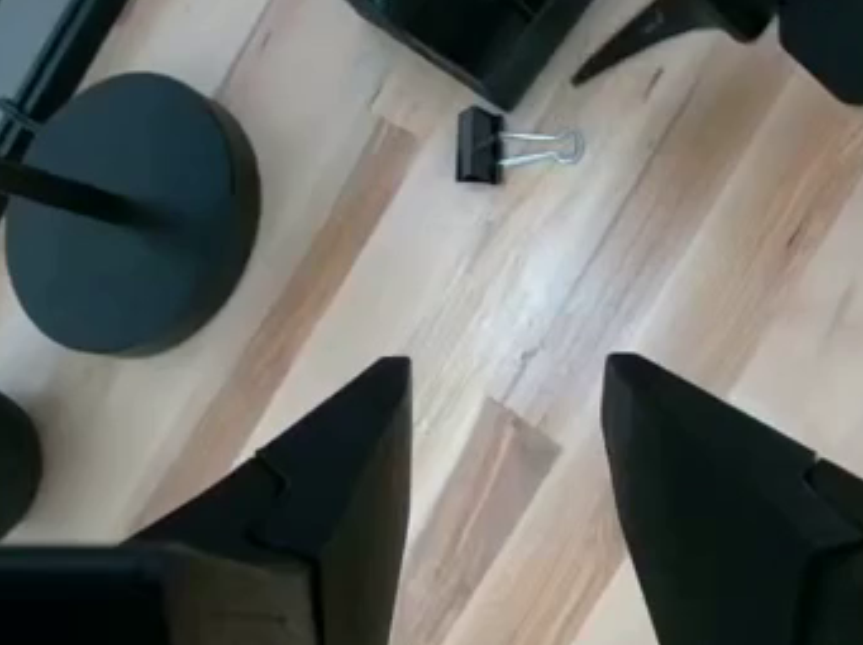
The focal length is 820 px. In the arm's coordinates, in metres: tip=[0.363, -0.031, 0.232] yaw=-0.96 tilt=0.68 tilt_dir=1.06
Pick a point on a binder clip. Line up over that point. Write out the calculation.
Binder clip: at (515, 150)
Spot straight below the gripper: (664, 441)
Offset right in the image ~ -0.058 m
Offset up in the image ~ 0.131 m
Image right, in the arm's axes = (cos(yaw), sin(yaw)) = (cos(-0.96), sin(-0.96)) = (0.574, -0.819)
Image up, in the arm's axes = (-sin(yaw), cos(yaw)) = (0.819, 0.574)
Move = offset right * image right + offset up * image up = -0.058 * (0.574, -0.819) + 0.131 * (0.819, 0.574) = (0.074, 0.123) m
Goal = tip + move = (0.363, -0.031) + (0.074, 0.123) = (0.437, 0.092) m
Length of the move = sqrt(0.074**2 + 0.123**2) = 0.144 m
Lined up already (within 0.02 m)? 0.144 >= 0.02, so no
